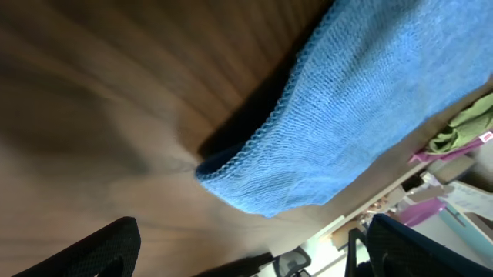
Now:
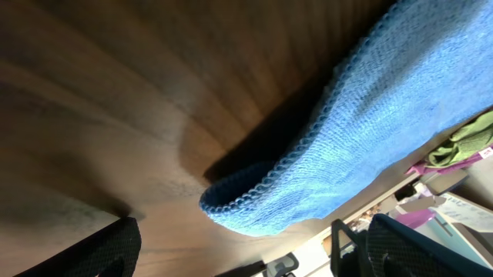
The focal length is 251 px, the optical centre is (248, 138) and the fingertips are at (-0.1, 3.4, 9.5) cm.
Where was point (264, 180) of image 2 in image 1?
[243, 149]
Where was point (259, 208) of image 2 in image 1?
[248, 180]
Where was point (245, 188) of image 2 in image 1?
[229, 157]
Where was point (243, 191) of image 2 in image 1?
[227, 160]
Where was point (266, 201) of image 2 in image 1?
[255, 175]
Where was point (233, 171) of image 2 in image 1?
[224, 148]
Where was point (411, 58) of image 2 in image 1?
[371, 43]
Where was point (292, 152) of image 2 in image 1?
[264, 124]
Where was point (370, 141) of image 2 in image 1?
[353, 123]
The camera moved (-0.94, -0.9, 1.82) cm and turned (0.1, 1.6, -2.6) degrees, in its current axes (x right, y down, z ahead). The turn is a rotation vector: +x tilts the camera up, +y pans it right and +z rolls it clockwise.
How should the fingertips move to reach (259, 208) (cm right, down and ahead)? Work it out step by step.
Same point in image 1: (248, 180)
Lens distortion: small
Corrected for the turn = (248, 180) rotated by (-0.1, -1.6, 2.6) degrees = (239, 180)
Parallax in y = 180 - 208 = -28 px
Pixels from centre = 180 - 138 = 42 px
Depth = (focal length * move down - pixels from centre * move ahead) / parallax = (251 * (-0.9) - 42 * 1.82) / (-28) = (-225.9 - 76.44) / (-28) = -302.34 / (-28) = 10.8 cm
Right of the camera = (x - centre x) * depth / focal length = (259 - 248) * 10.8 / 251 = 0.5 cm
Down from the camera = (y - centre y) * depth / focal length = (208 - 138) * 10.8 / 251 = 3.0 cm
From the fingertips = (right, down, depth) - fingertips = (0.5, 3.0, 10.8) - (-0.1, 3.4, 9.5) = (0.6, -0.4, 1.3) cm
Would closing now pinch that exact spot? maybe
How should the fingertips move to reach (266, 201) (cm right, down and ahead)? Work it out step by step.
Same point in image 1: (255, 175)
Lens distortion: small
Corrected for the turn = (255, 175) rotated by (-0.1, -1.6, 2.6) degrees = (246, 176)
Parallax in y = 176 - 201 = -25 px
Pixels from centre = 176 - 138 = 38 px
Depth = (focal length * move down - pixels from centre * move ahead) / parallax = (251 * (-0.9) - 38 * 1.82) / (-25) = (-225.9 - 69.16) / (-25) = -295.06 / (-25) = 11.8 cm
Right of the camera = (x - centre x) * depth / focal length = (266 - 248) * 11.8 / 251 = 0.8 cm
Down from the camera = (y - centre y) * depth / focal length = (201 - 138) * 11.8 / 251 = 3.0 cm
From the fingertips = (right, down, depth) - fingertips = (0.8, 3.0, 11.8) - (-0.1, 3.4, 9.5) = (0.9, -0.4, 2.3) cm
Would closing now pinch that exact spot? no
